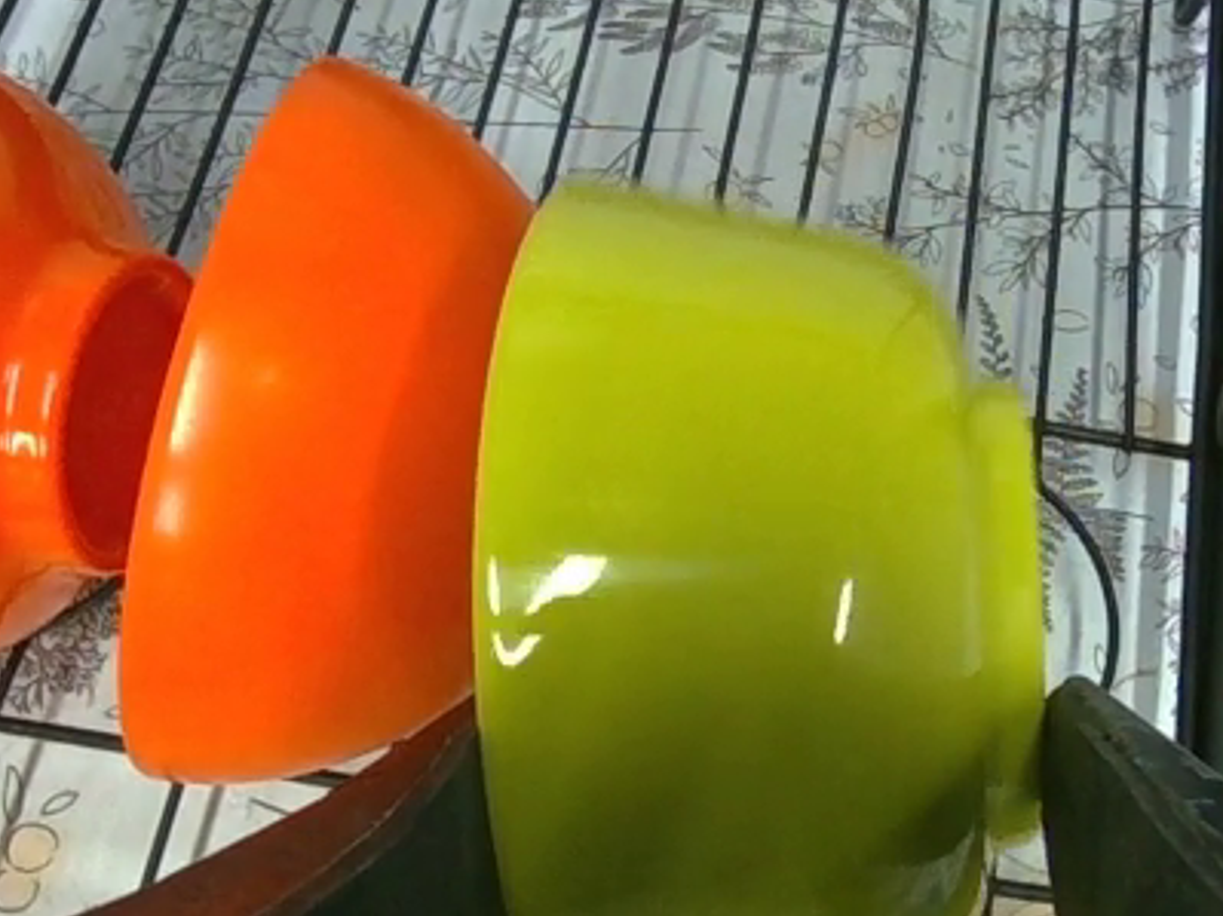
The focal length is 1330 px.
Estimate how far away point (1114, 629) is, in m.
0.273
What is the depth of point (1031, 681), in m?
0.132
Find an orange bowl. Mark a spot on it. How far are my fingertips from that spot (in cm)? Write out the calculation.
Where the fingertips would meet: at (790, 708), depth ≈ 14.9 cm
Orange bowl: at (292, 644), depth ≈ 16.8 cm
Ahead = object depth − fingertip depth = 16.8 − 14.9 = 1.9 cm
Right of the fingertips ≈ -6.4 cm
Down from the fingertips ≈ -0.6 cm
Total distance = √(ahead² + right² + down²) = √(1.9² + (-6.4)² + (-0.6)²) = 6.7 cm
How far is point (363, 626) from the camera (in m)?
0.172
